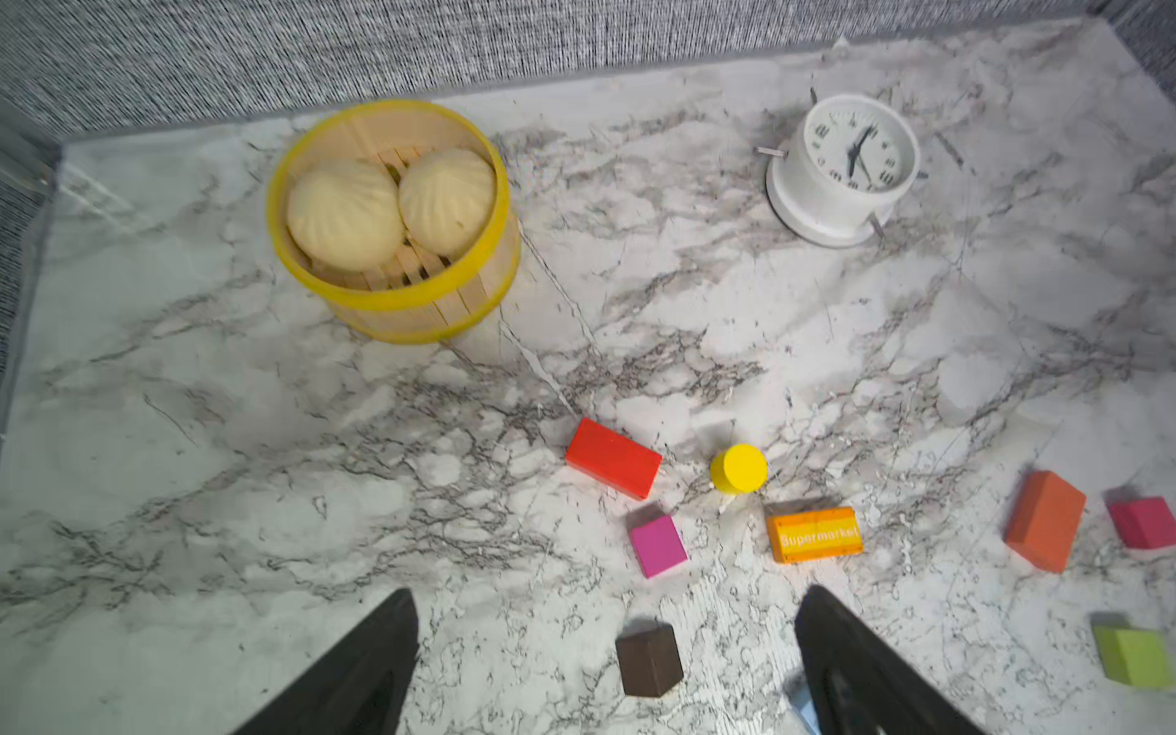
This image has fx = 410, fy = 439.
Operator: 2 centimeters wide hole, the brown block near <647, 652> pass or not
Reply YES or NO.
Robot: NO
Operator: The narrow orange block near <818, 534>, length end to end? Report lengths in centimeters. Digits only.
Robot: 6
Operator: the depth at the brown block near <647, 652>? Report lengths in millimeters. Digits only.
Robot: 250
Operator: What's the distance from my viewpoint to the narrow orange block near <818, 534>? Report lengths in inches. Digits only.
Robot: 11
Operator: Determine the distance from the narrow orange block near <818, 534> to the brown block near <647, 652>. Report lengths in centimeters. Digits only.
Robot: 14
